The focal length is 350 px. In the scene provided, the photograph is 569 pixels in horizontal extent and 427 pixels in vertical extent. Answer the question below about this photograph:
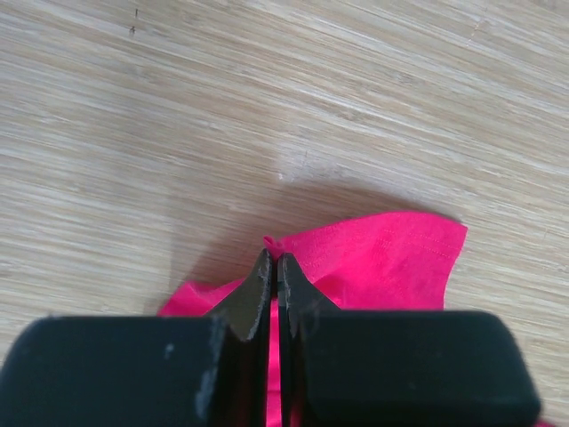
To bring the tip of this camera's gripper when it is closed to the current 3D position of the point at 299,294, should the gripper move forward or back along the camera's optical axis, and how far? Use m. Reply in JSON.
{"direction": "back", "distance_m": 0.054}

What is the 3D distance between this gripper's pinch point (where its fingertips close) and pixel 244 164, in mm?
73

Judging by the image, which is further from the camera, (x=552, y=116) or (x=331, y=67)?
(x=552, y=116)

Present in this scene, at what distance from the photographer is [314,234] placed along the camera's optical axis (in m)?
0.210

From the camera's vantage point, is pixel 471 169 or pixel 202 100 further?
pixel 471 169

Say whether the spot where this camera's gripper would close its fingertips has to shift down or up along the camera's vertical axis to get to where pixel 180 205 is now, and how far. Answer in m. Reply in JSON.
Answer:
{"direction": "up", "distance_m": 0.024}

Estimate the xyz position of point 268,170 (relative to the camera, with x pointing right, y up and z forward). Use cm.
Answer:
(-1.0, 2.6, 20.4)

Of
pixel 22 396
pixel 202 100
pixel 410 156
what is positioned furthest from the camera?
pixel 410 156

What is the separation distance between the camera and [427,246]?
22.2cm

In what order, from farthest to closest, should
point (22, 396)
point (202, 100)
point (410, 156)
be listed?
point (410, 156) → point (202, 100) → point (22, 396)

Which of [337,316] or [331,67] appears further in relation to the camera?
[331,67]

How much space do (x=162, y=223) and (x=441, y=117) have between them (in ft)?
0.581

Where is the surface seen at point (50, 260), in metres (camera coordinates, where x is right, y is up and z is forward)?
(-0.139, -0.026, 0.204)

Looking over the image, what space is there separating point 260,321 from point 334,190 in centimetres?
14.6

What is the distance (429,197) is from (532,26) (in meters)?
0.111

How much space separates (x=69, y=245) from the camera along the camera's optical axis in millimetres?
203

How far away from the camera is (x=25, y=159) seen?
0.187 metres

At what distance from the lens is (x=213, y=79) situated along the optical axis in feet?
0.611

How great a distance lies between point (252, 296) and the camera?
94 mm

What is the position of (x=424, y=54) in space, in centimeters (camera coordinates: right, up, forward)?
(7.9, 9.1, 19.5)

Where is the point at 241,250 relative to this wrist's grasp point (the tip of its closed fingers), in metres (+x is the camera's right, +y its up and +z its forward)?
(-0.024, -0.003, 0.067)

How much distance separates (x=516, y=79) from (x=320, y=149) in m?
0.124

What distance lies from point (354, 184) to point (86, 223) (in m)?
0.159

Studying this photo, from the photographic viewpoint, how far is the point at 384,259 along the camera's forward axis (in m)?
0.221

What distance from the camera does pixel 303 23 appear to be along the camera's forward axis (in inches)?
7.23

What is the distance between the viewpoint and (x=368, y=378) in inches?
1.20

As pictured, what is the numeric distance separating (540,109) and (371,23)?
0.120 meters
